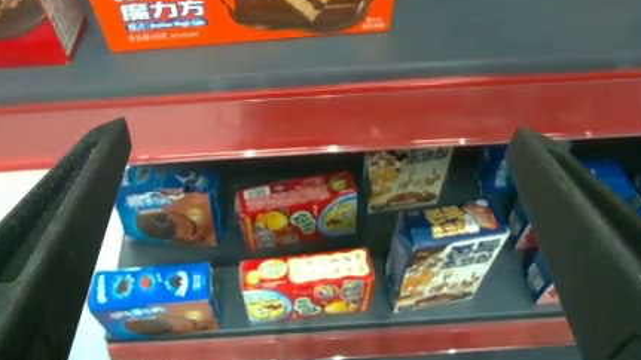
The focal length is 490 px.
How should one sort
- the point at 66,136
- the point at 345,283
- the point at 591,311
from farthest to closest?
the point at 345,283
the point at 66,136
the point at 591,311

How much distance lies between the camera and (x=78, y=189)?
0.10 meters

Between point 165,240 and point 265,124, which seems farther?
point 165,240

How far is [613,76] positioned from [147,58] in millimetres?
264

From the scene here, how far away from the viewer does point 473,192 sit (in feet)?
2.27

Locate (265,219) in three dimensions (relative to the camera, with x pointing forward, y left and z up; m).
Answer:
(0.592, 0.067, -0.047)

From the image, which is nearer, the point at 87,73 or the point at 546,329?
the point at 87,73

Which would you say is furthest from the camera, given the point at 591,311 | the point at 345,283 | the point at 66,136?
the point at 345,283

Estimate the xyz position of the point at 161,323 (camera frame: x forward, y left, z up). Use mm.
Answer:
(552, 182, -164)

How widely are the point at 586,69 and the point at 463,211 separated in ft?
0.81

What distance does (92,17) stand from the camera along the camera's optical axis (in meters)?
0.30

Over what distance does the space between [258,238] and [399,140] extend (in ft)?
1.20

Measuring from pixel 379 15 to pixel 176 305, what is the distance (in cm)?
39.0

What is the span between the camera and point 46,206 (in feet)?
0.30

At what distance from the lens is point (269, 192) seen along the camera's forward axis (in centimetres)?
57.3

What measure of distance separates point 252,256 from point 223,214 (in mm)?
67

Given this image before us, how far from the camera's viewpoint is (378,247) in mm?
647

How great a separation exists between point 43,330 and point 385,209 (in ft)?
2.01

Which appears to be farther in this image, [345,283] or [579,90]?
[345,283]

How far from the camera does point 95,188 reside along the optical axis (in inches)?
4.04

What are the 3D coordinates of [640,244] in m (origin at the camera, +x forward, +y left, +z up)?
(0.094, -0.058, -0.012)

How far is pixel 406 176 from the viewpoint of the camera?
2.087 feet

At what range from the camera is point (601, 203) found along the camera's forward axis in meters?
0.10
